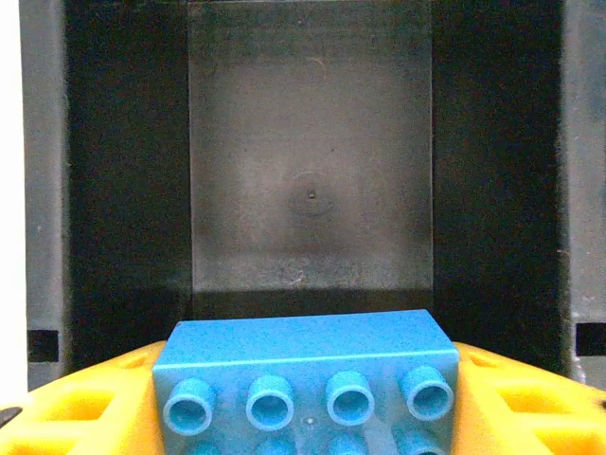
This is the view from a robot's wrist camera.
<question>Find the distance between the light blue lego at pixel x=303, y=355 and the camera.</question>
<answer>About 8.0 centimetres.</answer>
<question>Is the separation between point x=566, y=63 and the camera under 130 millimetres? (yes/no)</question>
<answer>Yes</answer>
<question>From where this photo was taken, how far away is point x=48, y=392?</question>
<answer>I'd say 7.0 centimetres.</answer>
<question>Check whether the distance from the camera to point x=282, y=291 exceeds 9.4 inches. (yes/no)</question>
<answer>No</answer>
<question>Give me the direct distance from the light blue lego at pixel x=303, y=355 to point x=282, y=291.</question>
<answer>That's roughly 7.2 centimetres.</answer>
